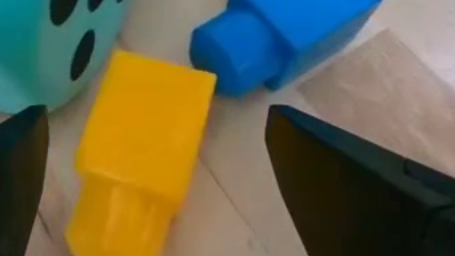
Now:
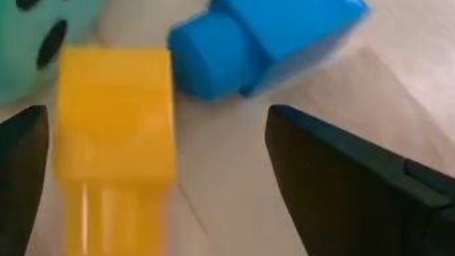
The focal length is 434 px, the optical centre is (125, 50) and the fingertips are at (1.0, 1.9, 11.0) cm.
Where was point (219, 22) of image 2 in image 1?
[239, 19]
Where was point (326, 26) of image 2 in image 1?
[344, 13]
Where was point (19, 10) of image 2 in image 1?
[53, 25]
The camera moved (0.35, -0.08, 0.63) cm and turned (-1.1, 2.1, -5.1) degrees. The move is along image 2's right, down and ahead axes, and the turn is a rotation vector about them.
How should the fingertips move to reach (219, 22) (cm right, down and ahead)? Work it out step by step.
In image 1: (239, 19)
Lens distortion: small
Without the rotation = (239, 19) rotated by (1.1, -2.1, 5.1) degrees = (225, 20)
Shift in x = 225 - 219 = 6 px, too small to triangulate
Depth by eye ≈ 13.2 cm
Right of the camera = (x - centre x) · depth / focal length = (219 - 125) · 13.2 / 434 = 2.9 cm
Down from the camera = (y - centre y) · depth / focal length = (22 - 50) · 13.2 / 434 = -0.9 cm
From the fingertips = (right, down, depth) - fingertips = (2.9, -0.9, 13.2) - (1.0, 1.9, 11.0) = (1.9, -2.8, 2.2) cm
If I closed now, would that point be between the fingertips? no
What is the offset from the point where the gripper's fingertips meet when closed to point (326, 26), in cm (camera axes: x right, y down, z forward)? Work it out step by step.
In image 1: (344, 13)
Lens distortion: small
Without the rotation = (344, 13) rotated by (1.1, -2.1, 5.1) degrees = (327, 24)
Shift in y = 24 - 26 = -2 px, too small to triangulate
Depth by eye ≈ 12.9 cm
Right of the camera = (x - centre x) · depth / focal length = (326 - 125) · 12.9 / 434 = 6.0 cm
Down from the camera = (y - centre y) · depth / focal length = (26 - 50) · 12.9 / 434 = -0.7 cm
From the fingertips = (right, down, depth) - fingertips = (6.0, -0.7, 12.9) - (1.0, 1.9, 11.0) = (5.0, -2.6, 1.9) cm
If I closed now, would that point be between the fingertips? no
